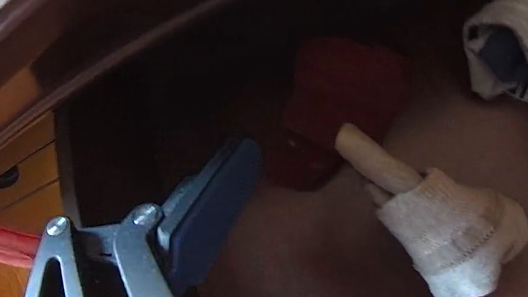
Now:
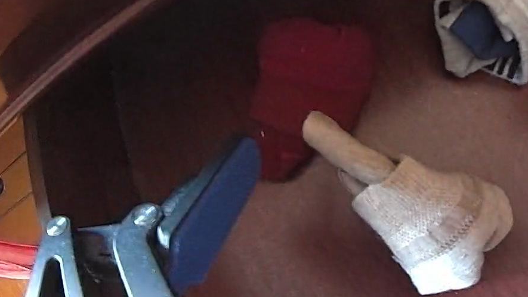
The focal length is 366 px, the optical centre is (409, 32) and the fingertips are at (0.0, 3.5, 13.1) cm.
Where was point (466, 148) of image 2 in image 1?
[488, 166]
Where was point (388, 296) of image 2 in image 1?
out of view
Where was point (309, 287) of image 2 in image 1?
[327, 291]
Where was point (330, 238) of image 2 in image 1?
[352, 245]
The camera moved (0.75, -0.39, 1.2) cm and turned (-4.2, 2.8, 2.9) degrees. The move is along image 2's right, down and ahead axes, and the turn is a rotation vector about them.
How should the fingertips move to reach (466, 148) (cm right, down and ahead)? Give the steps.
Same point in image 1: (488, 166)
Lens distortion: too large to triangulate
Depth by eye ≈ 19.6 cm
Right of the camera ≈ 3.2 cm
Down from the camera ≈ 6.5 cm
Offset = (right, down, depth) - fingertips = (3.2, 6.5, 19.6) - (0.0, 3.5, 13.1) = (3.2, 3.0, 6.5) cm
Would the fingertips close on that exact spot? no
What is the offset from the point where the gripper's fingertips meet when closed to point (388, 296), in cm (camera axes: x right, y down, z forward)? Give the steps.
Same point in image 1: out of view, so can't triangulate
Depth by eye ≈ 15.5 cm
Right of the camera ≈ -1.1 cm
Down from the camera ≈ 13.8 cm
Offset = (right, down, depth) - fingertips = (-1.1, 13.8, 15.5) - (0.0, 3.5, 13.1) = (-1.1, 10.3, 2.4) cm
Would the fingertips close on that exact spot? no
